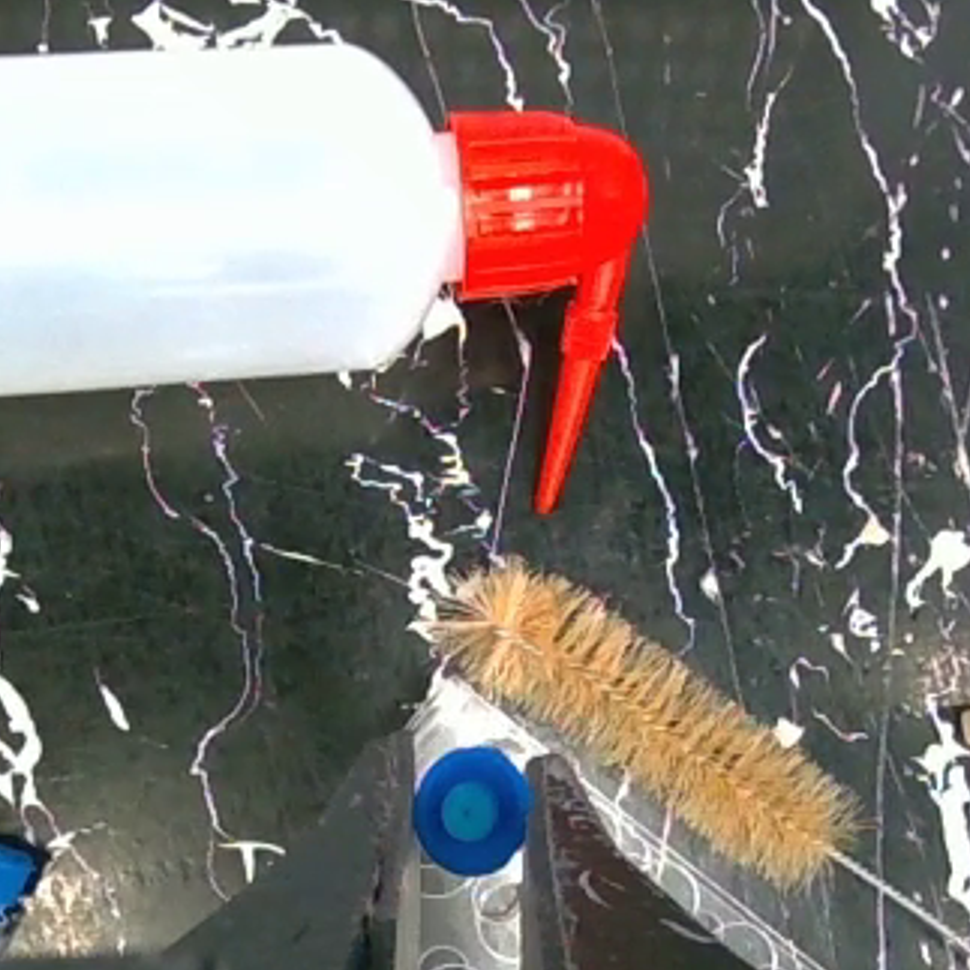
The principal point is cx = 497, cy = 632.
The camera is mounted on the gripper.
Prompt: xyz of the blue-capped test tube relative to the camera, in cm, axes x right, y down, z forward.
Response: (-0.3, 1.8, 12.5)

